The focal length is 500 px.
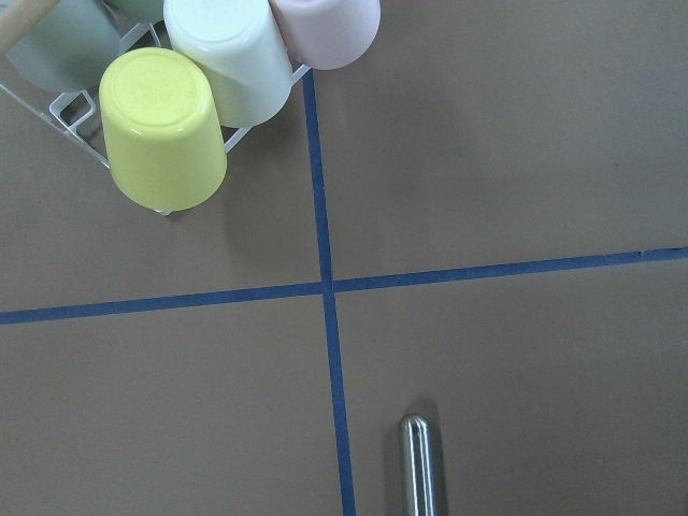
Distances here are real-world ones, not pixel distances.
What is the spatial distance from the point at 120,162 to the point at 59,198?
0.162 m

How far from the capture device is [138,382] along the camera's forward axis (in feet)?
1.304

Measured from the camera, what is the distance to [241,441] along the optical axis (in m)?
0.394

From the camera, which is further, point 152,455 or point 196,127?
point 152,455

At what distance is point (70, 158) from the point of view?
41.7 cm

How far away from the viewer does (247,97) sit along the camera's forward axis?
1.029 feet

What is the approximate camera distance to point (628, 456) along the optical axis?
15.75 inches

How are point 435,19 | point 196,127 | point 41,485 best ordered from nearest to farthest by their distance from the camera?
point 196,127
point 41,485
point 435,19

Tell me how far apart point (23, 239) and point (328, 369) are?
272 millimetres

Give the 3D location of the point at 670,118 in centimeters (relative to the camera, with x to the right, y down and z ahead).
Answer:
(28.4, -12.4, 43.5)

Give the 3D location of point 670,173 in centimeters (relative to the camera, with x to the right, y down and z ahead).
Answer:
(28.0, -7.5, 42.9)

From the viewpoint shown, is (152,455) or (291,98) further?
(291,98)

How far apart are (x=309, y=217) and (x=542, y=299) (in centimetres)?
20.5

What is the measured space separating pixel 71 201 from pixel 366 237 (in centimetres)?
24.5

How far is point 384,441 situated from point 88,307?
0.854 ft

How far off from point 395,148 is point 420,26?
11.4 cm

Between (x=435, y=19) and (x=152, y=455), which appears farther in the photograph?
(x=435, y=19)

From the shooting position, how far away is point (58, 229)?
41.0 centimetres

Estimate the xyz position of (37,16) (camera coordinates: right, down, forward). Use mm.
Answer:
(-154, -123, 249)

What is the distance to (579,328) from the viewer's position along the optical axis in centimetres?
41.1

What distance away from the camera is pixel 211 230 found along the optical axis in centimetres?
41.3

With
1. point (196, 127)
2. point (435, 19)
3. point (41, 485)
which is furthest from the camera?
point (435, 19)

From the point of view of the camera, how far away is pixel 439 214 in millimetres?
420
